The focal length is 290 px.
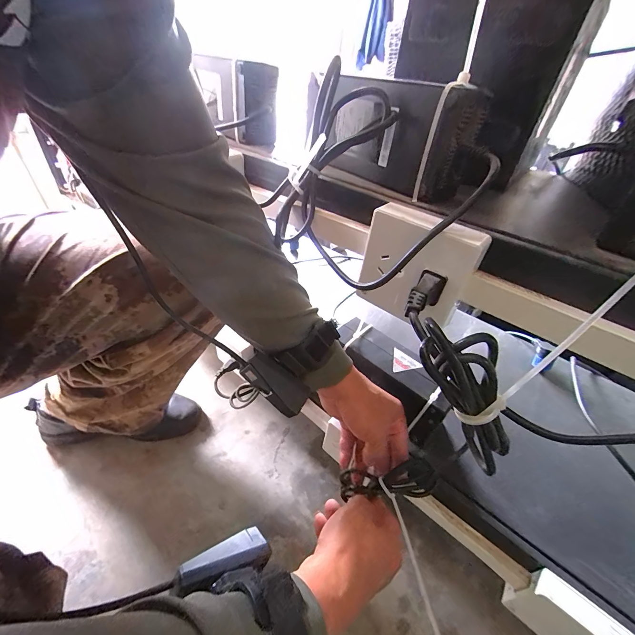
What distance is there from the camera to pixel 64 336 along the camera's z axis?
11.78 inches

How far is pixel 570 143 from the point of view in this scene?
0.48 m

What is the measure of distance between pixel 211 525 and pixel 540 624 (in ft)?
1.41

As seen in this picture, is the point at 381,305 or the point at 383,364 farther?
the point at 383,364

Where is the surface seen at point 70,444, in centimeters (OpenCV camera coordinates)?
(-43.7, 22.5, 52.0)

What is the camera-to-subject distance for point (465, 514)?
354 millimetres

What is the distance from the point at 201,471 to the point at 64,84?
532 mm

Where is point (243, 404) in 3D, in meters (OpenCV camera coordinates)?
(-0.122, 0.144, 0.483)

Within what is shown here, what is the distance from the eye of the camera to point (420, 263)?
232 mm

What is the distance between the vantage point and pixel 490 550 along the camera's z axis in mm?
340

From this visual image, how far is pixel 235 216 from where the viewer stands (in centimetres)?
24.1

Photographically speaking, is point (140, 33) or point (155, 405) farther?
point (155, 405)

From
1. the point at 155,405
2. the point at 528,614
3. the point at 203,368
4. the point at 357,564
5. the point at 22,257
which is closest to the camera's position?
the point at 357,564

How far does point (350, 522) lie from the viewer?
26.8 centimetres

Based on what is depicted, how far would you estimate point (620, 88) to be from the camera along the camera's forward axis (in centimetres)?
36.8

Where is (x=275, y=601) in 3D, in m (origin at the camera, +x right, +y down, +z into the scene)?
(-0.026, 0.175, 0.181)

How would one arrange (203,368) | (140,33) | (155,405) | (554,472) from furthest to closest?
(203,368)
(155,405)
(554,472)
(140,33)

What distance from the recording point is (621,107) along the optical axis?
1.208 feet

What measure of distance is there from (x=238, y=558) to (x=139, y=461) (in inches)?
15.34

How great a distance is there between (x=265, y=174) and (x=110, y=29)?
180 mm

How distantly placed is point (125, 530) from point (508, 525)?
0.52 m

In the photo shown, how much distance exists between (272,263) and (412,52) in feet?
0.87
